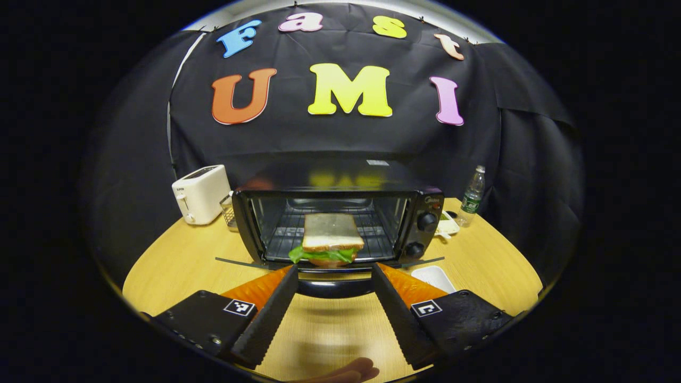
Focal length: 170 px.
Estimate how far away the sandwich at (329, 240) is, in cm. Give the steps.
Real span ≈ 9.8 cm
Opposite edges: (302, 240), (363, 240)
Span in the image = 363 − 302 = 61 px
Distance from the camera = focal length × real span / span in the image = 170 × 9.8 / 61 = 27.3 cm
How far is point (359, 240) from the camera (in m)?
0.27
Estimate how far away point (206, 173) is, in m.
0.39
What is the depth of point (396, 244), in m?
0.28
